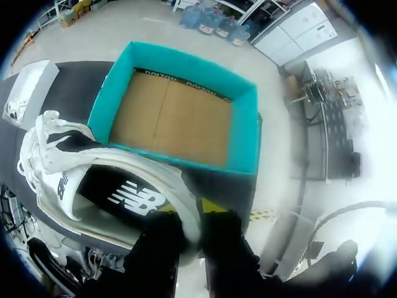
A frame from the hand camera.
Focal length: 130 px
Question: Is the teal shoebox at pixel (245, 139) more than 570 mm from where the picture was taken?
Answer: no

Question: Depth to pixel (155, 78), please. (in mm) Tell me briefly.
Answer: The depth is 389 mm.

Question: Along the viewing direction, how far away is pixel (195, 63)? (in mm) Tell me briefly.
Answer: The depth is 315 mm.

